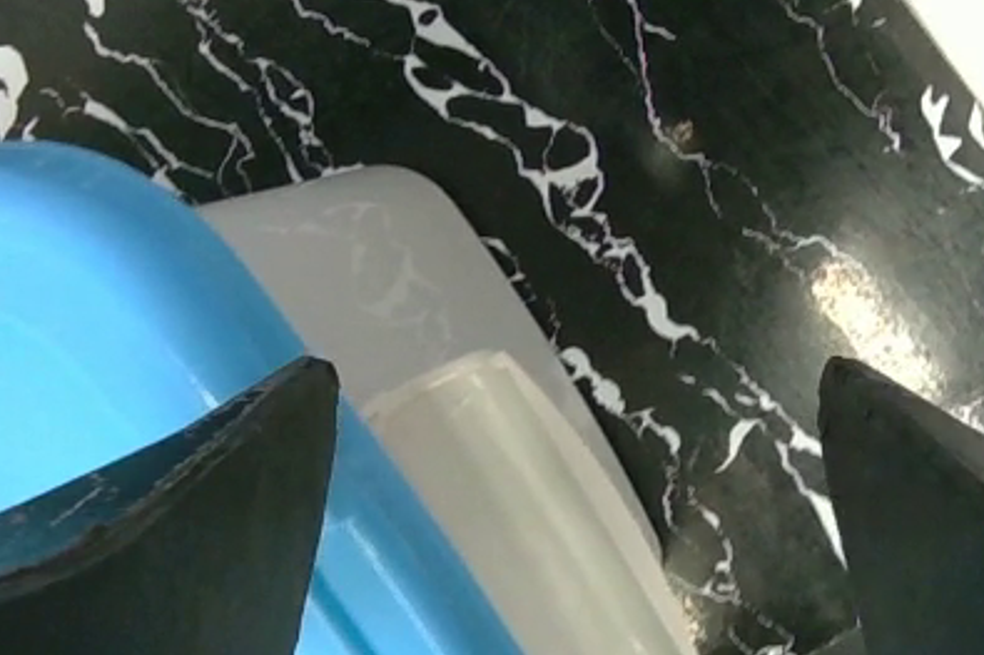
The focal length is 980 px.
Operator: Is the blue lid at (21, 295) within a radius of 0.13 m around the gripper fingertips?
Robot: yes
